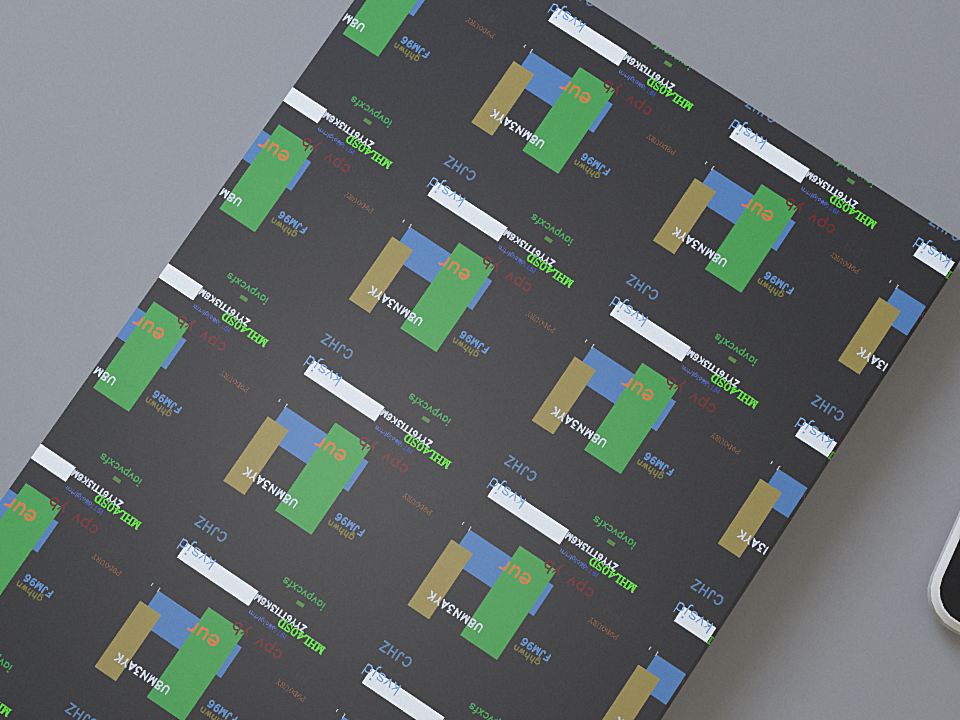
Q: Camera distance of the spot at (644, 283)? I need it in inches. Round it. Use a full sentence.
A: Along the camera's viewing axis, the spot at (644, 283) is 25 inches out.
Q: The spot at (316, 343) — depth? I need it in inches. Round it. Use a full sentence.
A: The image puts the spot at (316, 343) at a depth of 25 inches.
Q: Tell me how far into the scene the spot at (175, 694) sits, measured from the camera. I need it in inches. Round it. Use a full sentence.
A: Looking through the camera, the spot at (175, 694) is about 25 inches away.
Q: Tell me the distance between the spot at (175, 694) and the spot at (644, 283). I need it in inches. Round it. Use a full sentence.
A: Taking depth into account, the spot at (175, 694) and the spot at (644, 283) are 6 inches apart.
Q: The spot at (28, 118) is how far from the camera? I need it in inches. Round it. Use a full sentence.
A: Looking through the camera, the spot at (28, 118) is about 26 inches away.
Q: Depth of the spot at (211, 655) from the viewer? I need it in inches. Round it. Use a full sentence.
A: Relative to the camera, the spot at (211, 655) sits at a depth of 25 inches.
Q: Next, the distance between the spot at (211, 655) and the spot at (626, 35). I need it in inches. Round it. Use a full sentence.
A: The spot at (211, 655) and the spot at (626, 35) are 7 inches apart.
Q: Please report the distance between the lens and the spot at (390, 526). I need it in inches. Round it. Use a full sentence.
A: The distance between the lens and the spot at (390, 526) is 25 inches.
